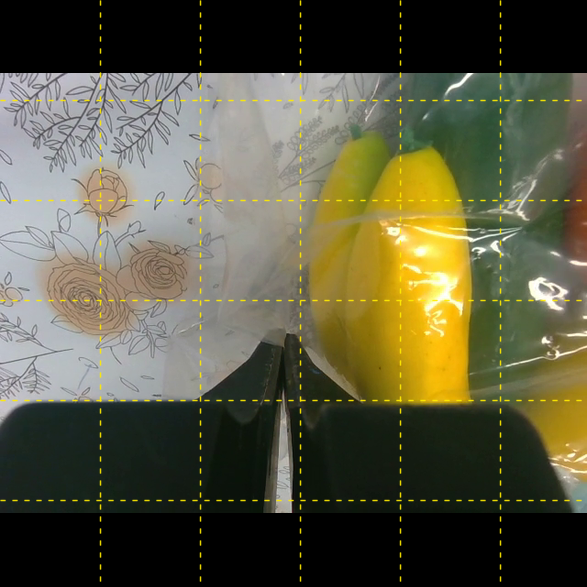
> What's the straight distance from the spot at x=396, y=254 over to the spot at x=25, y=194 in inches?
5.9 in
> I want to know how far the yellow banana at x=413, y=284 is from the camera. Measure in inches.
4.0 in
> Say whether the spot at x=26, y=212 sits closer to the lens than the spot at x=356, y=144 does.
No
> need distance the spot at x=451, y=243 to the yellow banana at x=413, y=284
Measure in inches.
0.7 in
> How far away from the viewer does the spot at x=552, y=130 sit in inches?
4.4 in
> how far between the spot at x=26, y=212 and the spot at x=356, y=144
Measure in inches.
5.5 in
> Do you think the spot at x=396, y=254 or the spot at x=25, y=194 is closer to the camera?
The spot at x=396, y=254
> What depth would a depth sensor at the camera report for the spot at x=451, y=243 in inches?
4.1 in
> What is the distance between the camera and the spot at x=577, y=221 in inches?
4.8 in
